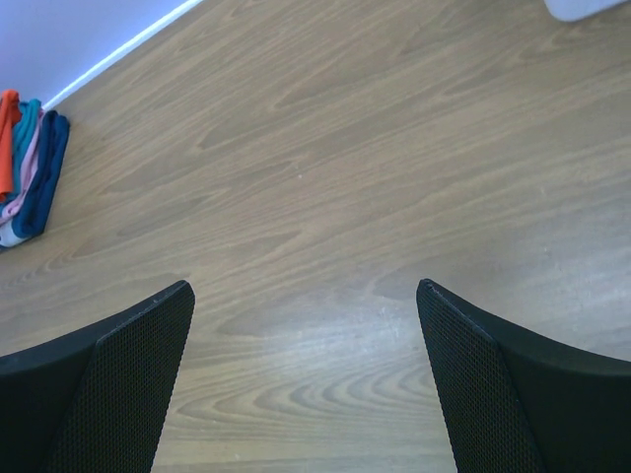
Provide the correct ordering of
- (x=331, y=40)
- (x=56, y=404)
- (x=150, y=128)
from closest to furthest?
(x=56, y=404), (x=331, y=40), (x=150, y=128)

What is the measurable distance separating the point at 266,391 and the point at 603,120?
31.1 centimetres

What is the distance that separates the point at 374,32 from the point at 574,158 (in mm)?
213

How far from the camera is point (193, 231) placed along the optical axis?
0.411m

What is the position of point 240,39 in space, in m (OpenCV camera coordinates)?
(-0.094, -0.238, 0.460)

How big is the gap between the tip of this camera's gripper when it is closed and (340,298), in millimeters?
161

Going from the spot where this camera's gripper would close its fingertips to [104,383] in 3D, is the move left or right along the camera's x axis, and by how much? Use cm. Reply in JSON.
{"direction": "left", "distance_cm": 4.3}

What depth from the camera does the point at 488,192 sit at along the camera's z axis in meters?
0.271

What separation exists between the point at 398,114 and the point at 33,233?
550mm

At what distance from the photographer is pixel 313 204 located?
343 millimetres

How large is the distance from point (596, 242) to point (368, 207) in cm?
15.6

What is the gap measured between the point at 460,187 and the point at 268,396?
0.730 feet

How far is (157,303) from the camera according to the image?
0.392ft

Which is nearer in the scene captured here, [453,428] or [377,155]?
[453,428]

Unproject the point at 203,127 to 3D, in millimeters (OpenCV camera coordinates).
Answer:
(-134, -129, 450)

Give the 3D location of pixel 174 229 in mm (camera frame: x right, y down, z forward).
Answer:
(-160, -10, 428)

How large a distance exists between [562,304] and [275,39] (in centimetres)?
38.1

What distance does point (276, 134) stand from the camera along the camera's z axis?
38.8 centimetres

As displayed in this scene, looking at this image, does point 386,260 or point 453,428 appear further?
point 386,260

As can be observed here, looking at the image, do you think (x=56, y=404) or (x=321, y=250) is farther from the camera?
(x=321, y=250)

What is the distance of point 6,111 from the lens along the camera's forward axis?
22.33 inches

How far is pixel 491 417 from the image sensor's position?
8.6 centimetres

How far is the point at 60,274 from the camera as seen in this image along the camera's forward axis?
52.1 cm

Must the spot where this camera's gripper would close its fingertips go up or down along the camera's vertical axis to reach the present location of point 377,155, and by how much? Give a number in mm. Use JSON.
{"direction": "up", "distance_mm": 89}

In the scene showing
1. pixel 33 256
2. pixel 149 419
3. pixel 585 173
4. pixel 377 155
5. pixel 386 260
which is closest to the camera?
pixel 149 419

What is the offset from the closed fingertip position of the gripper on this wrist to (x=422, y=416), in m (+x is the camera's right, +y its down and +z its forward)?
(0.075, 0.098, 0.105)

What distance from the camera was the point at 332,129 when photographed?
1.162ft
